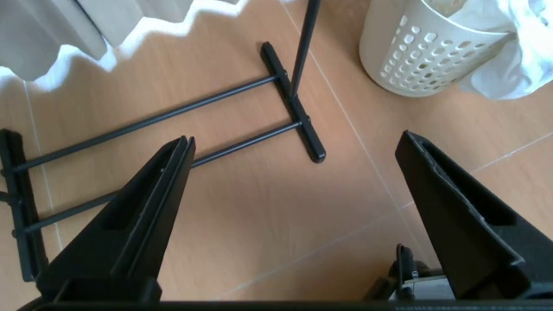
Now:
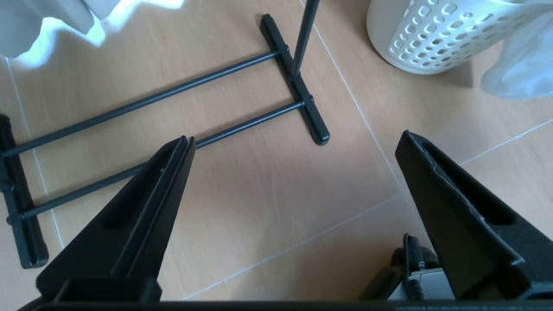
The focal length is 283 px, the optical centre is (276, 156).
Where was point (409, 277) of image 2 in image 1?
[402, 285]
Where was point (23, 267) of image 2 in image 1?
[25, 280]
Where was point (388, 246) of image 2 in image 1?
[383, 261]
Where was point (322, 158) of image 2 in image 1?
[319, 176]
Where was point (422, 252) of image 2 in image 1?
[415, 264]
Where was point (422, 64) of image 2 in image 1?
[412, 87]
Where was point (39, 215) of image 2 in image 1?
[43, 229]
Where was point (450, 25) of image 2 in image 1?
[433, 51]
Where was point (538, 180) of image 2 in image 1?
[529, 198]
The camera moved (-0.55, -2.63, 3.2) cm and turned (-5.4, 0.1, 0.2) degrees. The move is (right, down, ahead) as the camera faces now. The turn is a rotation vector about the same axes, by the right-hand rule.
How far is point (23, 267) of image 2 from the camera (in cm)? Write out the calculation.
Match in image 1: (25, 280)
Lens distortion: too large to triangulate
Depth ≈ 66.9 cm
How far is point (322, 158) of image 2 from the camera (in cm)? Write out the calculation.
Match in image 1: (319, 176)
Lens distortion: small
Corrected for the turn = (319, 176) rotated by (5.4, -0.1, -0.2) degrees = (318, 149)
Shift in y = 149 - 158 = -9 px, too small to triangulate
Depth ≈ 77.1 cm
